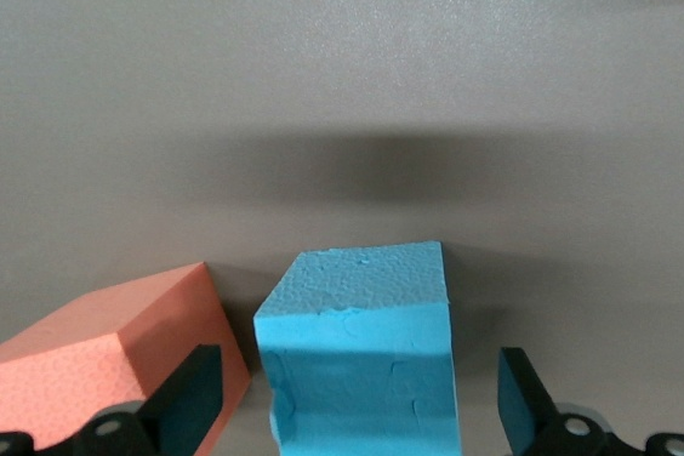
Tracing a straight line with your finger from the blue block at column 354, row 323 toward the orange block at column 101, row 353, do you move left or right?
Left.
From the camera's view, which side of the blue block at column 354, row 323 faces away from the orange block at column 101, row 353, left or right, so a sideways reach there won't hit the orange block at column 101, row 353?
Right.
